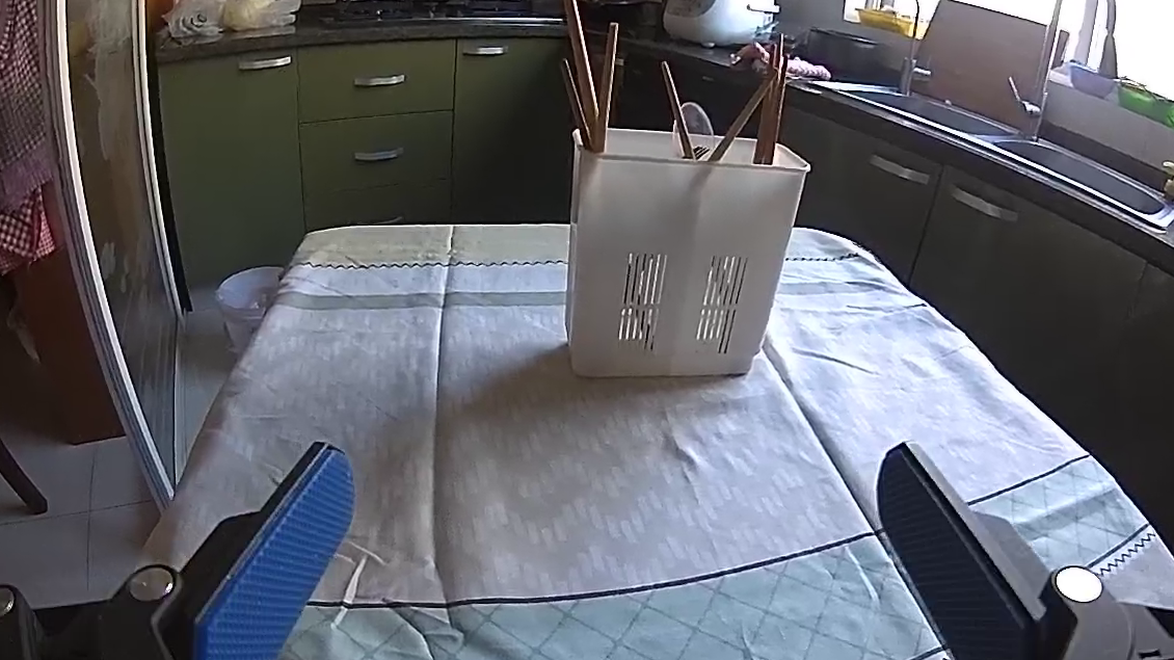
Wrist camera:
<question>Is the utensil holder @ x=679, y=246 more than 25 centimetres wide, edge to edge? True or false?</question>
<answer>False</answer>
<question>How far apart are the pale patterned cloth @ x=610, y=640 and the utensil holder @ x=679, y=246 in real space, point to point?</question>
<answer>That's roughly 23.2 centimetres.</answer>
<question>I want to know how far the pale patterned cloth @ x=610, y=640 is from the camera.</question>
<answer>Roughly 25.3 centimetres.</answer>
